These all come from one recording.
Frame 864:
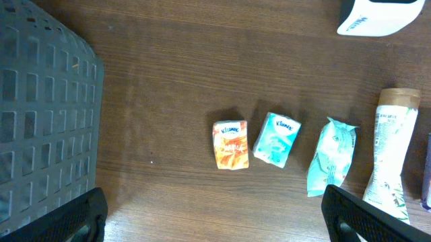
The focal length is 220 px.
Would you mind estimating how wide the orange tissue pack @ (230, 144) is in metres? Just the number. 0.053
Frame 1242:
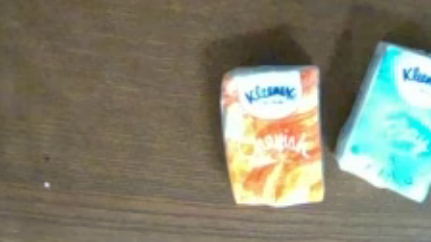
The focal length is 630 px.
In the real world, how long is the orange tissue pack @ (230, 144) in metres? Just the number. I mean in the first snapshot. 0.079
